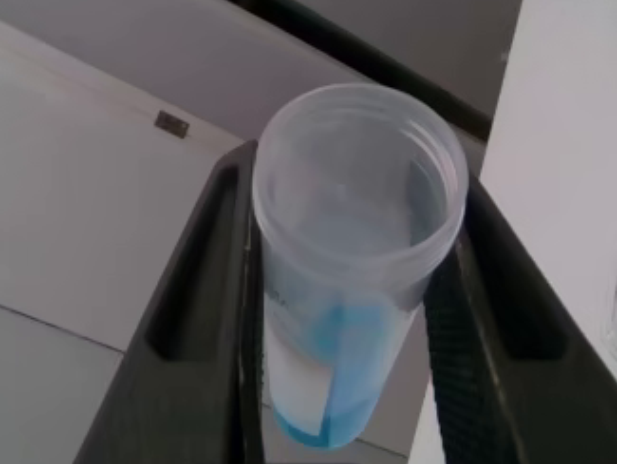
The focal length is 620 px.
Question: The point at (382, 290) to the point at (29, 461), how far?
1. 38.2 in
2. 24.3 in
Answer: 1. 38.2 in

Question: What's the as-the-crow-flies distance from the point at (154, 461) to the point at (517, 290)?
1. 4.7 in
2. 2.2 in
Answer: 2. 2.2 in

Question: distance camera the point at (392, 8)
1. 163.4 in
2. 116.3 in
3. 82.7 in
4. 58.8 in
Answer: 4. 58.8 in

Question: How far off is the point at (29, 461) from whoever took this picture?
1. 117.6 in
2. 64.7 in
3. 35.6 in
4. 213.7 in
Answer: 3. 35.6 in

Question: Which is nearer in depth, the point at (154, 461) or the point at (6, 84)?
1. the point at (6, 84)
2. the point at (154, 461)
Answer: 2. the point at (154, 461)

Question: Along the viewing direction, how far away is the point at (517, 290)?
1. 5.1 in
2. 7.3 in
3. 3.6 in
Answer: 3. 3.6 in

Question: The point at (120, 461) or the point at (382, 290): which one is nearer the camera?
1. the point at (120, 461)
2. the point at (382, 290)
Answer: 1. the point at (120, 461)

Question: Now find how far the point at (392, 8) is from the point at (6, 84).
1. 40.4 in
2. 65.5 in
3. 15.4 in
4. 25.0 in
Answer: 1. 40.4 in

